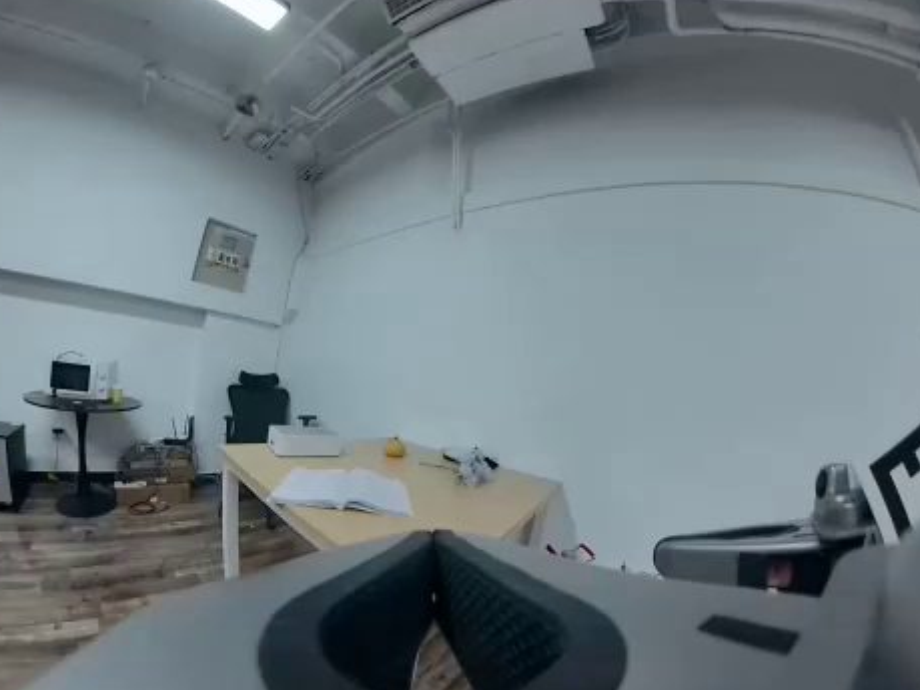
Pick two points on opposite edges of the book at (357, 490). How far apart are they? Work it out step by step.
Real span ≈ 36.6 cm
Opposite edges: (281, 482), (408, 496)
Apparent span = sqrt((408 - 281)^2 + (496 - 482)^2) = 128 px
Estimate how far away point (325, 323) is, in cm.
231.7
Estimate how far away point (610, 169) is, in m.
1.138
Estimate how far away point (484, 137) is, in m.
1.593
